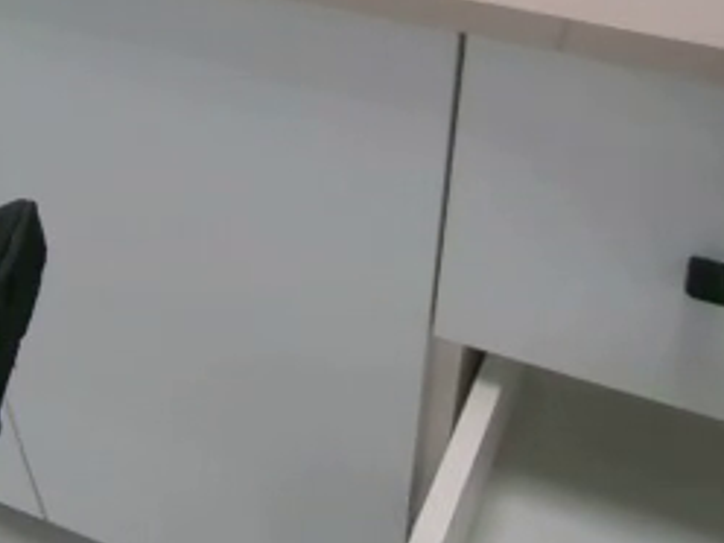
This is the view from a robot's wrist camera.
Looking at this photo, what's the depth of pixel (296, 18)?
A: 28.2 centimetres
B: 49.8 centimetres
B: 49.8 centimetres
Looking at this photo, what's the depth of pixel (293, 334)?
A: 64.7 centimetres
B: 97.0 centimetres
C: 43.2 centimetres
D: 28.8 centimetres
A: 64.7 centimetres
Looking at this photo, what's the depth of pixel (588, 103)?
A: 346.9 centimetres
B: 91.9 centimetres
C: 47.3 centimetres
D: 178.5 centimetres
C: 47.3 centimetres
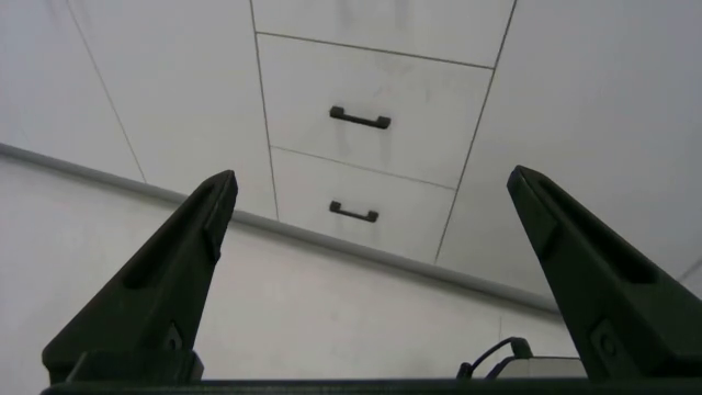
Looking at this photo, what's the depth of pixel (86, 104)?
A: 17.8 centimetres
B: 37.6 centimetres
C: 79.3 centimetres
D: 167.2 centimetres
C: 79.3 centimetres
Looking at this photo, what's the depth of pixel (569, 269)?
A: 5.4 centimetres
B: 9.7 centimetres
B: 9.7 centimetres
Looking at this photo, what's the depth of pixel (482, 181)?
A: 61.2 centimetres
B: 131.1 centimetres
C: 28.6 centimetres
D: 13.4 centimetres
A: 61.2 centimetres
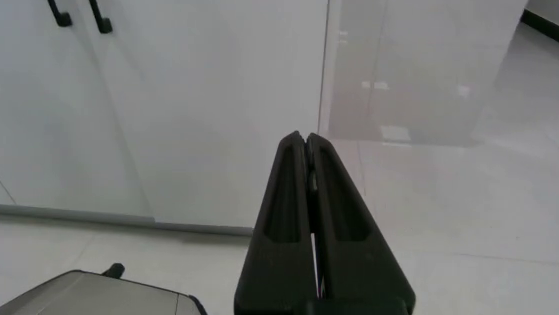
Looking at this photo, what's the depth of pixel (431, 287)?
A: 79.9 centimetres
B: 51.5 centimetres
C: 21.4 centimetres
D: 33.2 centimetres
A: 79.9 centimetres
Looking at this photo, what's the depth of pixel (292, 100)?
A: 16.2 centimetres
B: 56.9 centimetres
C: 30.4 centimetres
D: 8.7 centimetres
B: 56.9 centimetres
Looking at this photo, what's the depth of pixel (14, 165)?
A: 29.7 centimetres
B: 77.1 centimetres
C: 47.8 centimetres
B: 77.1 centimetres
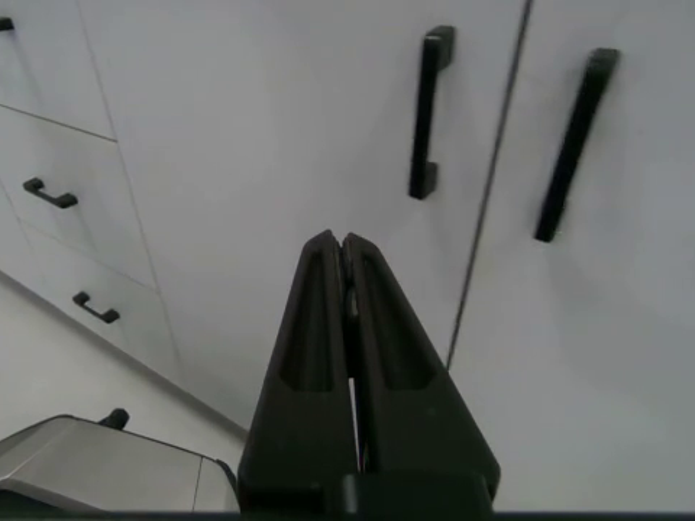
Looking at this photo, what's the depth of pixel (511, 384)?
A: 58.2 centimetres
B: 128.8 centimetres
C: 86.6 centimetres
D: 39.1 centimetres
D: 39.1 centimetres
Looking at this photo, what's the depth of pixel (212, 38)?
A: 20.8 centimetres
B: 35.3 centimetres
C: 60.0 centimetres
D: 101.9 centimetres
B: 35.3 centimetres
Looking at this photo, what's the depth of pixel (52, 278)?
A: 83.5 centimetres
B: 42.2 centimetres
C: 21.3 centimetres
A: 83.5 centimetres
